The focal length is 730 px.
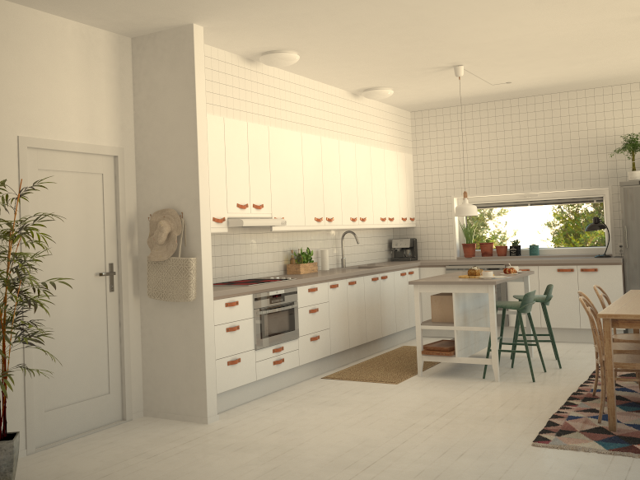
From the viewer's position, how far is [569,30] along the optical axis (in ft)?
19.6

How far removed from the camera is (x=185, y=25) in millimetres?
5259

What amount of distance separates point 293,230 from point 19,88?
3.54m

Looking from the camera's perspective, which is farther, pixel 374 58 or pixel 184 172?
pixel 374 58

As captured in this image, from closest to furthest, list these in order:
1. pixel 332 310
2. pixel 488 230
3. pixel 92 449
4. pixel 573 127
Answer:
pixel 92 449 → pixel 332 310 → pixel 573 127 → pixel 488 230

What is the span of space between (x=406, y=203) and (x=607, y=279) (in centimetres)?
257

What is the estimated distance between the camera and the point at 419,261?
9303 millimetres

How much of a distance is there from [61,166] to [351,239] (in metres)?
4.43

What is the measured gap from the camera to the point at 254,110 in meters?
6.41

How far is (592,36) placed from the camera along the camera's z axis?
245 inches

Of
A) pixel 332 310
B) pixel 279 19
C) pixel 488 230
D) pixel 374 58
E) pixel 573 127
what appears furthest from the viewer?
pixel 488 230

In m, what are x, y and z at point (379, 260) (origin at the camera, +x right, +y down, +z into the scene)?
(0.76, 0.26, 9.46)

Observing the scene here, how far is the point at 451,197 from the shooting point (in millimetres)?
9482

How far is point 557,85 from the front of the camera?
27.4ft

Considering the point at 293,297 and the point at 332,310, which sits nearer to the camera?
the point at 293,297

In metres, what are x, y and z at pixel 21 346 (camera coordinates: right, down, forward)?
(-1.89, 0.67, 4.57)

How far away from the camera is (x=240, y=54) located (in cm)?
621

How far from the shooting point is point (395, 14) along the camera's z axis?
208 inches

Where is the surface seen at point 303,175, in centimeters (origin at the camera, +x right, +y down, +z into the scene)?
(-16, -63, 713)

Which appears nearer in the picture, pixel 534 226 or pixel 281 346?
pixel 281 346

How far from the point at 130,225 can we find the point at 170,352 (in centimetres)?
100

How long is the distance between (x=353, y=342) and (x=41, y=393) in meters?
3.48

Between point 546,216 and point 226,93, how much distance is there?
15.7 feet
